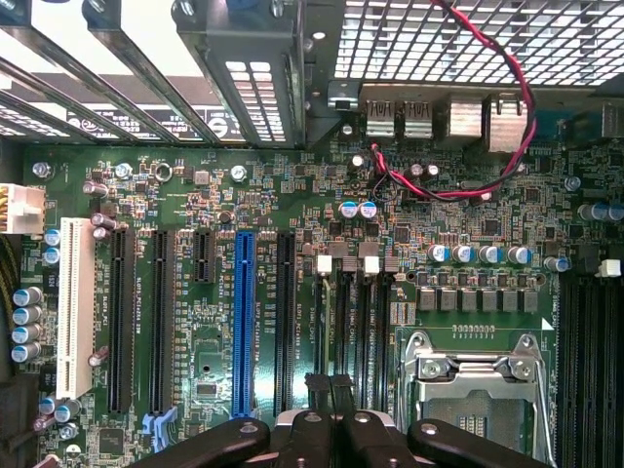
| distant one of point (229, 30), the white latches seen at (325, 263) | the white latches seen at (325, 263) |
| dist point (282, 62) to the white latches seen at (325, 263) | 9.7 cm |
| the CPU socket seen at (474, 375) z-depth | 18.8 cm |
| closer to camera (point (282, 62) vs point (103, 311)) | point (282, 62) |
